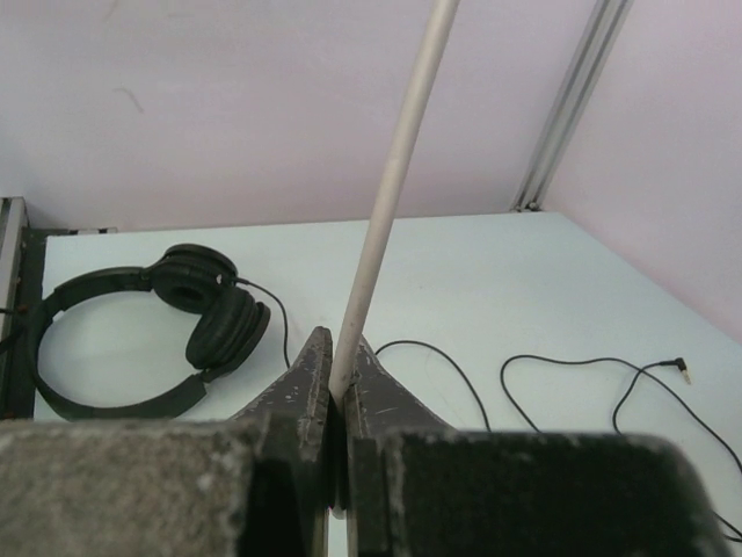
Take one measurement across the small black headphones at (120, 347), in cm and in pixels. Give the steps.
Physical size ≈ 17.6 cm
Opposite edges: (33, 375), (262, 303)
Size in pixels = √((262 − 33)² + (375 − 303)²) = 240 px
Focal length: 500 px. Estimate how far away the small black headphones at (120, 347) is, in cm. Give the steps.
Depth = focal length × physical size ÷ size in pixels = 500 × 17.6 ÷ 240 = 36.7 cm
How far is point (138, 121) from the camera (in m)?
0.542
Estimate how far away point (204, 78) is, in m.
0.541
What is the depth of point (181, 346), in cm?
41.1
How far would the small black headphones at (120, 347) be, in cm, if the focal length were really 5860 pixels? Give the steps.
Depth = focal length × physical size ÷ size in pixels = 5860 × 17.6 ÷ 240 = 429.7 cm
